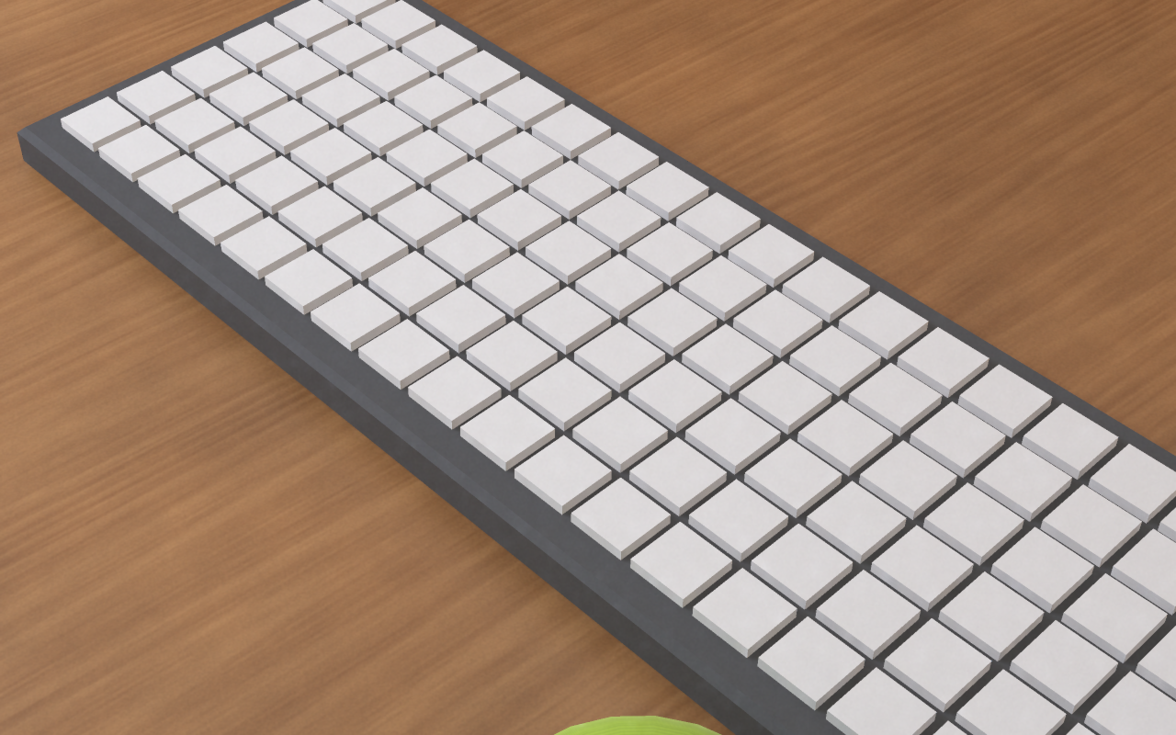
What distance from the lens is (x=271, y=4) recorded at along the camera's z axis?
0.606 metres

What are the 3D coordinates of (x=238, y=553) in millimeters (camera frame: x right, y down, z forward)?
(-82, 44, 436)

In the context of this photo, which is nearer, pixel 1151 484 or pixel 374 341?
pixel 1151 484

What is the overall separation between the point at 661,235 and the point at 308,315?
0.314ft

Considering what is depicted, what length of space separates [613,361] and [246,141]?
0.444ft

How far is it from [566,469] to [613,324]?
0.055 m

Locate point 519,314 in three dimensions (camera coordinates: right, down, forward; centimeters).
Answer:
(-1.8, -1.4, 47.7)

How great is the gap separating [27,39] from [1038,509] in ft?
1.156

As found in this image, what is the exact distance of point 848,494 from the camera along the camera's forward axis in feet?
1.406

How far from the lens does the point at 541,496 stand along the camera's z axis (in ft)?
1.410

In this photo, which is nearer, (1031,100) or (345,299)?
(345,299)

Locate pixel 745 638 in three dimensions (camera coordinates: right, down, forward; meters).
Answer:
(0.034, 0.058, 0.398)

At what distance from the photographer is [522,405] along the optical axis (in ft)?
1.471

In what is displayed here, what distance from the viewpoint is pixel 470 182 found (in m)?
0.511

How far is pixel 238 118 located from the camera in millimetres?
534

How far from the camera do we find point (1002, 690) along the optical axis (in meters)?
0.389

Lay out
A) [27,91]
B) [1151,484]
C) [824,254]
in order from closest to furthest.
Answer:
[1151,484], [824,254], [27,91]

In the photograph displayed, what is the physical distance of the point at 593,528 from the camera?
0.420 metres

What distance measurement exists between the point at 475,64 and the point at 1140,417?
217mm

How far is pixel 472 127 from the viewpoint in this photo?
0.530 meters

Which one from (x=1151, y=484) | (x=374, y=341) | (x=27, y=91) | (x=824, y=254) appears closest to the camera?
(x=1151, y=484)

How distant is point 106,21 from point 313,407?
0.195 metres

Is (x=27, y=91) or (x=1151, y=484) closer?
(x=1151, y=484)
